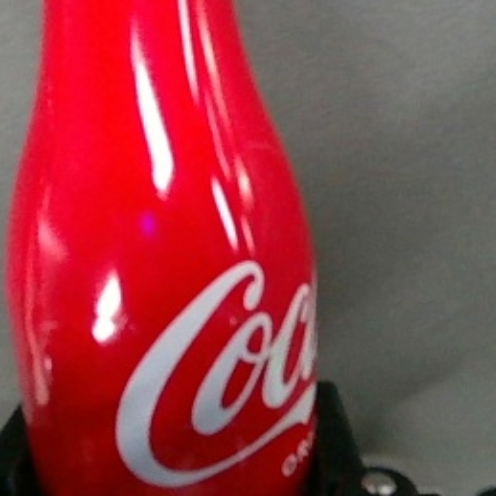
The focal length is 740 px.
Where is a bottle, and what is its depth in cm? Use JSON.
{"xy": [163, 259], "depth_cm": 10.7}
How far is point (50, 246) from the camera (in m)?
0.111
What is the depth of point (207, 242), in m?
0.108
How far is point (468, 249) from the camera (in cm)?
16.0
